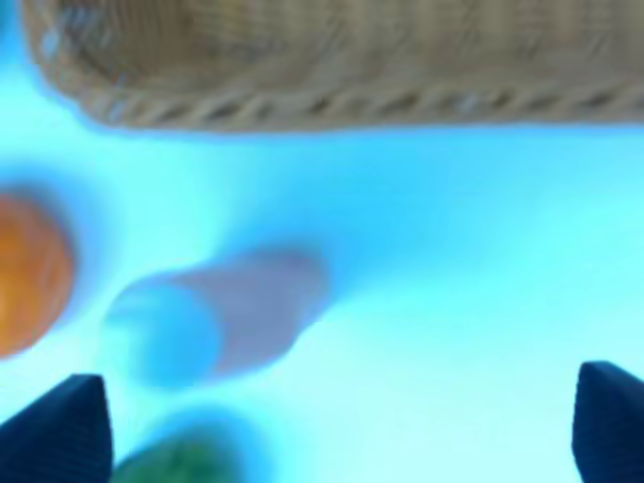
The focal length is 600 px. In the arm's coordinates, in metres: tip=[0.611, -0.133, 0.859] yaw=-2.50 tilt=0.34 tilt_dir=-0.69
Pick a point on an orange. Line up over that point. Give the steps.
Orange: pixel (36, 264)
Spot straight below the gripper: (358, 301)
Error right in the image ≈ -0.125 m
Error up in the image ≈ 0.017 m
Image right, in the arm's axes = (cos(yaw), sin(yaw)) = (cos(-2.50), sin(-2.50)) = (-0.801, -0.598)
Image up, in the arm's axes = (-sin(yaw), cos(yaw)) = (0.598, -0.801)
Move = error right × image right + error up × image up = -0.125 × (-0.801, -0.598) + 0.017 × (0.598, -0.801) = (0.110, 0.061) m
Target = tip + move = (0.611, -0.133) + (0.110, 0.061) = (0.721, -0.072) m
Length of the move = √(0.110² + 0.061²) = 0.126 m
Already lined up (within 0.02 m)? 0.126 ≥ 0.02, so no
